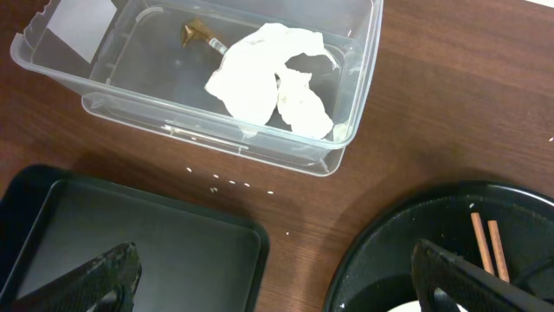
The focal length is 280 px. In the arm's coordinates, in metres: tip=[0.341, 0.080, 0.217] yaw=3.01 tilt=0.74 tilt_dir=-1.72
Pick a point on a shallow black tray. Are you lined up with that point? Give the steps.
Shallow black tray: at (70, 213)
Where the gripper would land if lowered vertically: (272, 243)
Error right in the picture: about -0.230 m
Error up in the picture: about 0.028 m
Picture right, in the arm's axes = (cos(yaw), sin(yaw)) = (cos(3.01), sin(3.01)) = (-0.991, 0.131)
Picture up, in the arm's axes = (-sin(yaw), cos(yaw)) = (-0.131, -0.991)
Move = error right * picture right + error up * picture up = -0.230 * (-0.991, 0.131) + 0.028 * (-0.131, -0.991) = (0.224, -0.058) m
New position = tip + move = (0.341, 0.080) + (0.224, -0.058) = (0.565, 0.022) m
Distance to move = sqrt(0.224^2 + (-0.058)^2) = 0.231 m
Lined up (within 0.02 m)? 0.231 >= 0.02, so no
